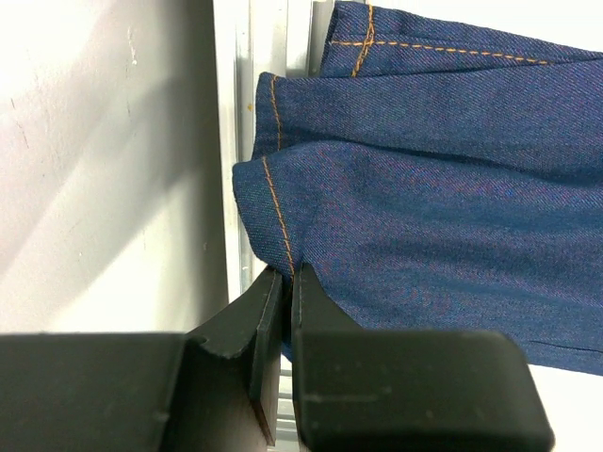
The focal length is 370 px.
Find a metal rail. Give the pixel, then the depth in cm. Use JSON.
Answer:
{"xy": [240, 141], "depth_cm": 21.9}

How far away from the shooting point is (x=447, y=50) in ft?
0.441

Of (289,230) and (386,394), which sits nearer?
(386,394)

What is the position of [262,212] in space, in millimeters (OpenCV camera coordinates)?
(-15, -7, 129)

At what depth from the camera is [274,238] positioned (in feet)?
0.423

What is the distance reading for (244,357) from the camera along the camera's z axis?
6.3 cm

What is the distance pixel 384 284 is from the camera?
15.3 cm

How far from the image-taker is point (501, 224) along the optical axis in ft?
0.492

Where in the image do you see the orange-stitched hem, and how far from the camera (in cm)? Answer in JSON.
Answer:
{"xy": [273, 212], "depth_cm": 12.9}

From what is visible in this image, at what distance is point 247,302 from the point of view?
100 mm

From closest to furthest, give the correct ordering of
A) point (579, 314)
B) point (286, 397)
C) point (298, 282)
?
point (298, 282), point (579, 314), point (286, 397)

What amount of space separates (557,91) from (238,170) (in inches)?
4.81

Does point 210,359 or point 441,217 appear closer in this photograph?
point 210,359

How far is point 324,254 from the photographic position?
0.140 meters

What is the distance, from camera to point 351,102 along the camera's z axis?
5.33 inches

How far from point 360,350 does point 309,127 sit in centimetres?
11.6

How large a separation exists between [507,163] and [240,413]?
0.451ft

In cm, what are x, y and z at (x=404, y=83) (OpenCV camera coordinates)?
(3.7, -5.5, 13.6)

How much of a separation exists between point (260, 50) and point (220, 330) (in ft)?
0.489
